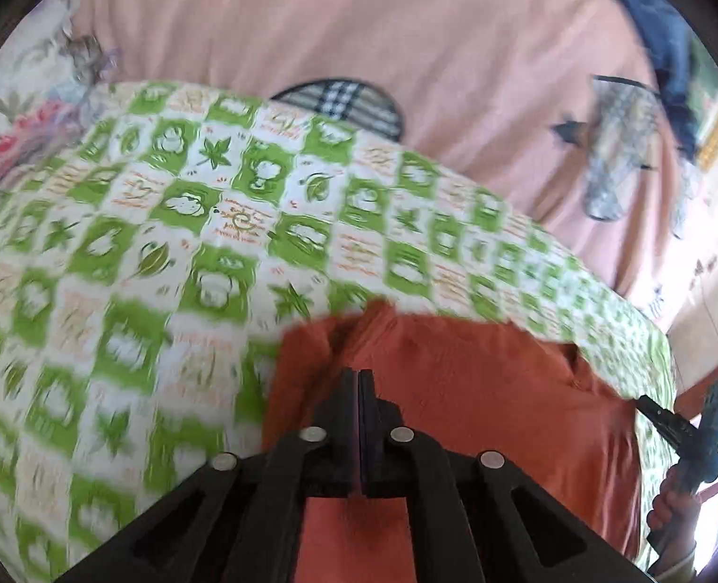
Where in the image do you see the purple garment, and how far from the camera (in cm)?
not visible

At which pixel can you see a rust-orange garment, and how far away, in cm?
[478, 386], 16.5 centimeters

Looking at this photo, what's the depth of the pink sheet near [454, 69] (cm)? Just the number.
18.2

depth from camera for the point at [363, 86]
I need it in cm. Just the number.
20.4

